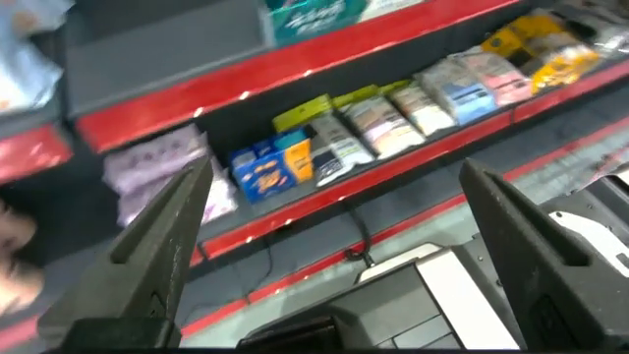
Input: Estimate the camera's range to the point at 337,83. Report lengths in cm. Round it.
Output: It's about 90 centimeters away.
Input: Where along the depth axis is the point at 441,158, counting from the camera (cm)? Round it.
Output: Roughly 124 centimeters from the viewpoint.
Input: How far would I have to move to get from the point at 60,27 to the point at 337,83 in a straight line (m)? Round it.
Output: My estimate is 0.62 meters.
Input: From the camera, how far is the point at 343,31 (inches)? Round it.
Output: 17 inches or so.
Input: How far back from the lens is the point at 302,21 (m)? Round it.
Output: I'd estimate 0.39 meters.
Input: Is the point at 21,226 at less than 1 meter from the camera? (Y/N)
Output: Y
